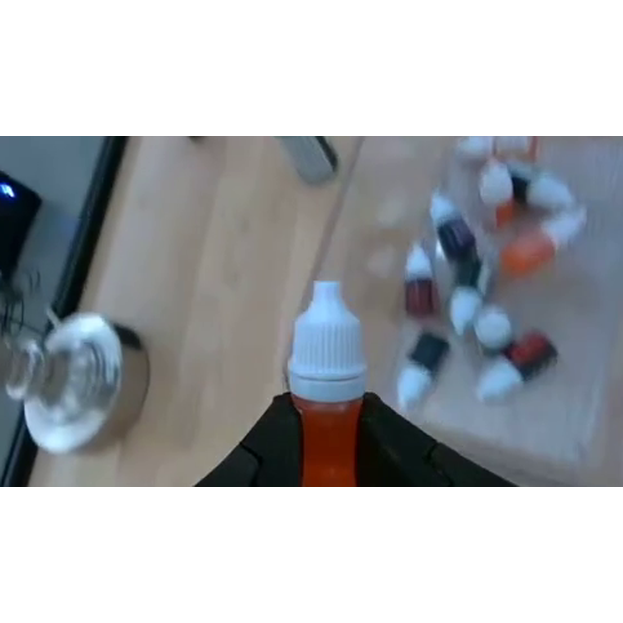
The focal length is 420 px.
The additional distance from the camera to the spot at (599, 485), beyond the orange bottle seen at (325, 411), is 0.126 m.
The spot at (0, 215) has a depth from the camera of 2.111 m.
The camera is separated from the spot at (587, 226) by 0.268 m.
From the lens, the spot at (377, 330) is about 0.298 m away.
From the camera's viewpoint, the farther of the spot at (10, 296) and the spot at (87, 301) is the spot at (10, 296).
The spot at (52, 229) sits 2.085 m from the camera.
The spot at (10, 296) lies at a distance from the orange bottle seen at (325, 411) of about 2.501 m.
